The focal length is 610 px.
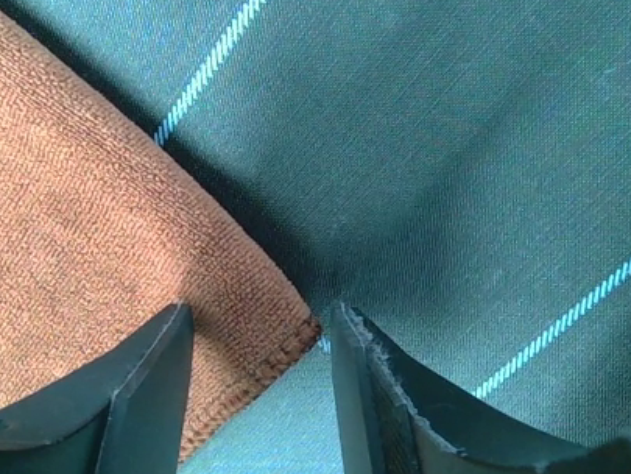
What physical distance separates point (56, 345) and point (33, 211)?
1.51 inches

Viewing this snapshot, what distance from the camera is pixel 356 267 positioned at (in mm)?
153

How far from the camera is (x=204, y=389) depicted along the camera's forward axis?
0.155m

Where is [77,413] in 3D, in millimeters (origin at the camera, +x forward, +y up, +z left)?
(75, -23, 30)

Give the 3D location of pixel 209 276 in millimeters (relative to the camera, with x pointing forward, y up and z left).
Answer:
(145, -10, 26)

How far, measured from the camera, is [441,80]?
0.446ft

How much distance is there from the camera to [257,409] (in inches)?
6.71

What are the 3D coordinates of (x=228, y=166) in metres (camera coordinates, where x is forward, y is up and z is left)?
(0.146, 0.017, 0.021)

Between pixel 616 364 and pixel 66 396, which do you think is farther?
pixel 616 364

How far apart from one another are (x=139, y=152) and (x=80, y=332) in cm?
5.5

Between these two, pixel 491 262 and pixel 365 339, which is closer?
pixel 365 339

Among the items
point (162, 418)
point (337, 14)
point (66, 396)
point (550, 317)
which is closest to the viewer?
point (66, 396)

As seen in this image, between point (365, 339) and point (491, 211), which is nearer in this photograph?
point (365, 339)

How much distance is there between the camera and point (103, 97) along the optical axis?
14.0cm

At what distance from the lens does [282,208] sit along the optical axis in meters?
0.149

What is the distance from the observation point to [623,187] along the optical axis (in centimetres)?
14.1

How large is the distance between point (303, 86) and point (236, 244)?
0.039 m

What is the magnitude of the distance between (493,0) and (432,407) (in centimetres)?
8.7

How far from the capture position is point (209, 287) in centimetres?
14.6

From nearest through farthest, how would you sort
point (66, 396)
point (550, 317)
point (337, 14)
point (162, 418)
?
point (66, 396) → point (162, 418) → point (337, 14) → point (550, 317)

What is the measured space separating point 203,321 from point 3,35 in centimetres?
8.0

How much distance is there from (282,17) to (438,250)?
0.213 feet

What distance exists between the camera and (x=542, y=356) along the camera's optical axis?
0.157m
